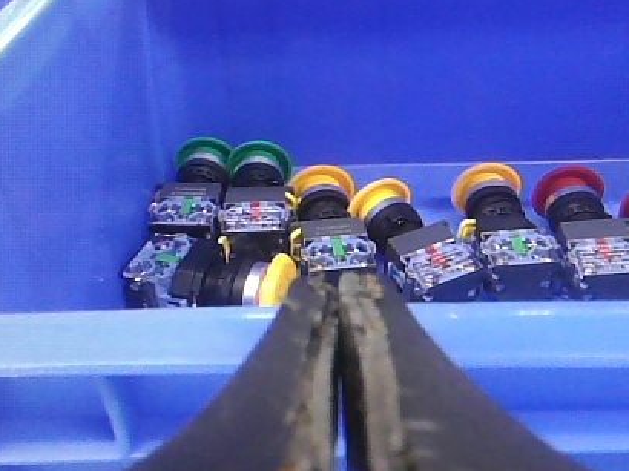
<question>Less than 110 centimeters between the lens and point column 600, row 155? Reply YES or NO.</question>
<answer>YES</answer>
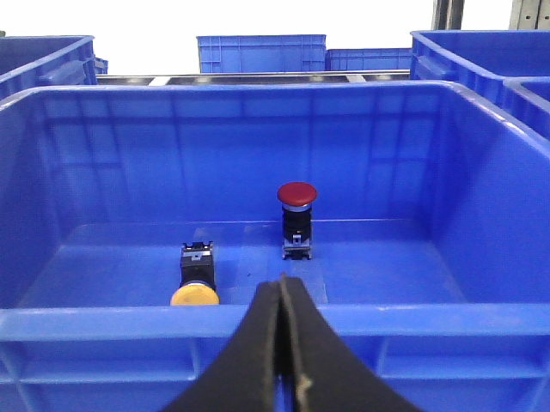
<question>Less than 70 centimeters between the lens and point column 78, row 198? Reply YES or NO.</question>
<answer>YES</answer>
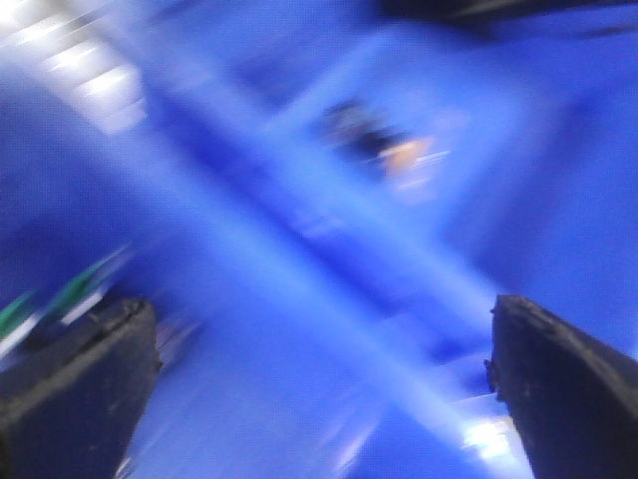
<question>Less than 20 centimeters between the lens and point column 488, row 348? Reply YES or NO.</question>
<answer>NO</answer>
